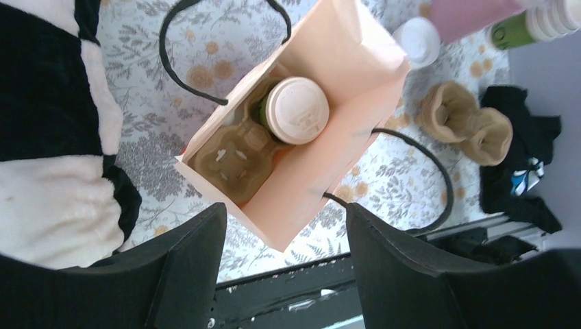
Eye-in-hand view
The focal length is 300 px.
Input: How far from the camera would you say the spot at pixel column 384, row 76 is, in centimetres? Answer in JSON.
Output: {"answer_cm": 30.8}
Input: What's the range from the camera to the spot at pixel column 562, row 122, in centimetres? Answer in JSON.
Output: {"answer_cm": 68.9}
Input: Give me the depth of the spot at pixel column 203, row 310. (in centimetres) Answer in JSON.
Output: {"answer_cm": 11.0}
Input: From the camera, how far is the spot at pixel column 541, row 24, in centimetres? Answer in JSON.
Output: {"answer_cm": 56.9}
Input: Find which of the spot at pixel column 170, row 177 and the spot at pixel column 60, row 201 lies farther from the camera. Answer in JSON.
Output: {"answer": "spot at pixel column 170, row 177"}
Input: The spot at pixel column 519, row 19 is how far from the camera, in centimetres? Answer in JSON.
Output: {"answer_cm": 60.3}
